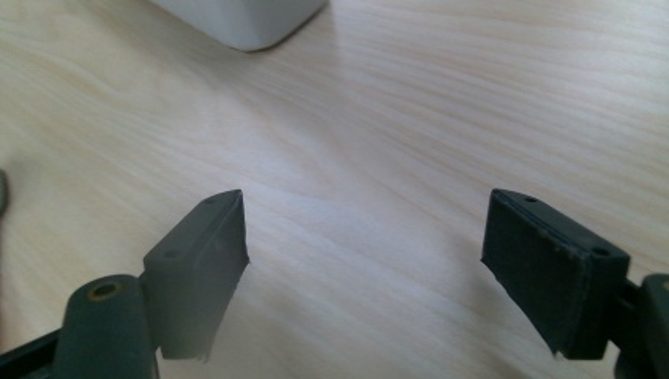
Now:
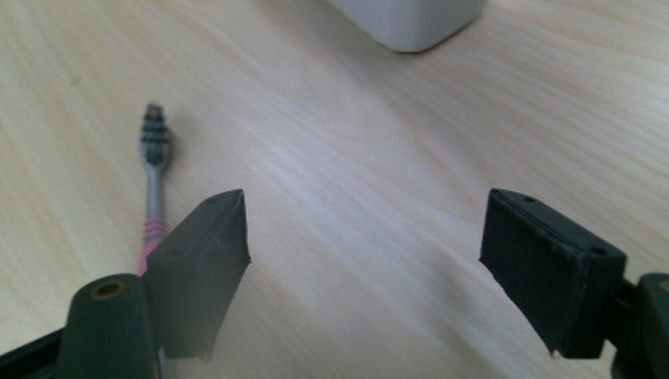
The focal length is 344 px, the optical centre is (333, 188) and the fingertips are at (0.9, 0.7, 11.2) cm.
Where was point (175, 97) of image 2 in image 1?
[21, 136]
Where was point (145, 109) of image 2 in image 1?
out of view
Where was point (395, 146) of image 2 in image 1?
[249, 140]
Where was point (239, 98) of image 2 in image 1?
[90, 125]
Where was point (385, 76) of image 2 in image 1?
[238, 76]
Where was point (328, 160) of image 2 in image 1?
[183, 168]
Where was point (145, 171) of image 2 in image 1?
out of view
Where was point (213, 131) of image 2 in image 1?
[61, 163]
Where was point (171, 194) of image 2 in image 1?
[13, 237]
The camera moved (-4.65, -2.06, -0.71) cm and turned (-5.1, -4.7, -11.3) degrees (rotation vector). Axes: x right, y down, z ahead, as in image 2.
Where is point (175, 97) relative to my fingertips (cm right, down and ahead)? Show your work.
Same point in image 1: (21, 136)
Lens distortion: small
Without the rotation = (21, 136) rotated by (5.1, 4.7, 11.3) degrees = (80, 53)
Parallax in x = 80 − 175 = -95 px
Pixels from centre = 80 − 333 = -253 px
Depth = (focal length × move right − pixels from centre × move ahead) ÷ parallax = (344 × (-4.65) − (-253) × (-0.71)) ÷ (-95) = (-1599.6 − 179.63) ÷ (-95) = -1779.23 ÷ (-95) = 18.7 cm
Right of the camera = (x − centre x) × depth ÷ focal length = (175 − 333) × 18.7 ÷ 344 = -8.6 cm
Down from the camera = (y − centre y) × depth ÷ focal length = (97 − 188) × 18.7 ÷ 344 = -4.9 cm
Offset = (right, down, depth) − fingertips = (-8.6, -4.9, 18.7) − (0.9, 0.7, 11.2) = (-9.5, -5.6, 7.5) cm
Would the fingertips close on that exact spot? no
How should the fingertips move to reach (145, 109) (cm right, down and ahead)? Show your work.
Same point in image 1: out of view, so can't triangulate
Depth ≈ 18.2 cm
Right of the camera = (x − centre x) × depth ÷ focal length = (145 − 333) × 18.2 ÷ 344 = -9.9 cm
Down from the camera = (y − centre y) × depth ÷ focal length = (109 − 188) × 18.2 ÷ 344 = -4.2 cm
Offset = (right, down, depth) − fingertips = (-9.9, -4.2, 18.2) − (0.9, 0.7, 11.2) = (-10.8, -4.9, 7.0) cm
Would the fingertips close on that exact spot? no
